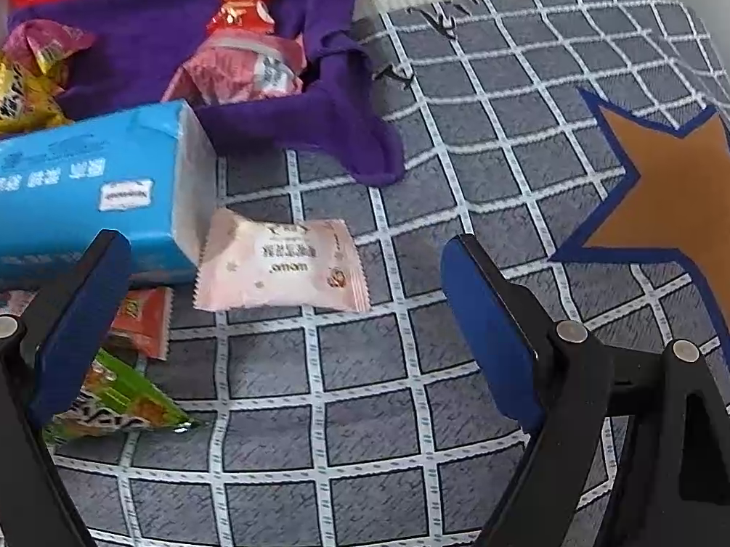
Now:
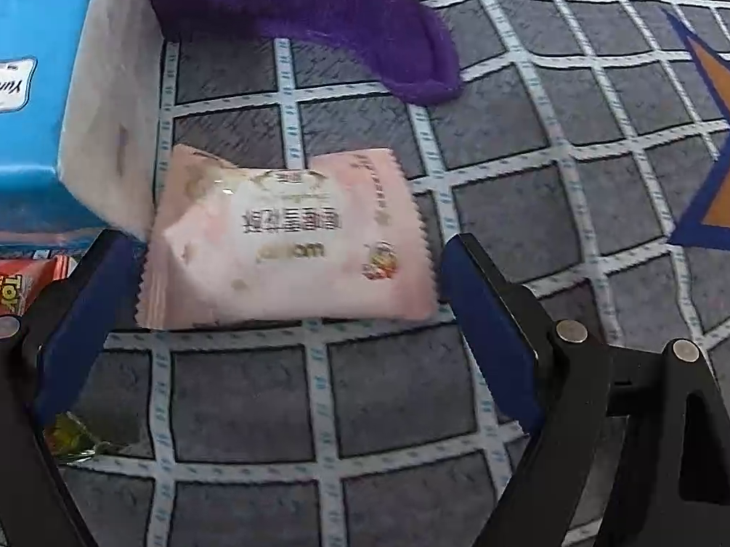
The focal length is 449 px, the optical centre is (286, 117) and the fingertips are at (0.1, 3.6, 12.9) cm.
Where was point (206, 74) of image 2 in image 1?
[245, 177]
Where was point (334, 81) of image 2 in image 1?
[323, 176]
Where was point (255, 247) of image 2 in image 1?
[269, 264]
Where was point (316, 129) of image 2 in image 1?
[311, 207]
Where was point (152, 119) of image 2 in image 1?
[212, 204]
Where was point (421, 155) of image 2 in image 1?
[375, 218]
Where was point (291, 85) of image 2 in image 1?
[297, 181]
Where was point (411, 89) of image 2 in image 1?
[369, 179]
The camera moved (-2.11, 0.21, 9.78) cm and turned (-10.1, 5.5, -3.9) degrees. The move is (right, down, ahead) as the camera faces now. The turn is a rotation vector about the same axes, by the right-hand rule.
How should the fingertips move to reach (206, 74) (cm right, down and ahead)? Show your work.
Same point in image 1: (245, 177)
Lens distortion: too large to triangulate
Depth by eye ~ 16.0 cm
Right of the camera = (x - centre x) * depth / focal length = (206 - 286) * 16.0 / 449 = -2.9 cm
Down from the camera = (y - centre y) * depth / focal length = (74 - 117) * 16.0 / 449 = -1.5 cm
Offset = (right, down, depth) - fingertips = (-2.9, -1.5, 16.0) - (0.1, 3.6, 12.9) = (-3.0, -5.1, 3.1) cm
Between the fingers? no
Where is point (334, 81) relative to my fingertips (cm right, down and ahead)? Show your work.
Same point in image 1: (323, 176)
Lens distortion: small
With the camera's turn undone = (323, 176) rotated by (10.1, -5.5, 3.9) degrees = (278, 97)
Shift in x = 278 - 334 = -56 px
Pixels from centre = 278 - 286 = -8 px
Depth = (focal length * move right - pixels from centre * move ahead) / shift = (449 * (-2.11) - (-8) * 9.78) / (-56) = (-947.39 - (-78.24)) / (-56) = -869.15 / (-56) = 15.5 cm
Right of the camera = (x - centre x) * depth / focal length = (334 - 286) * 15.5 / 449 = 1.7 cm
Down from the camera = (y - centre y) * depth / focal length = (81 - 117) * 15.5 / 449 = -1.2 cm
Offset = (right, down, depth) - fingertips = (1.7, -1.2, 15.5) - (0.1, 3.6, 12.9) = (1.6, -4.8, 2.6) cm
Between the fingers? no
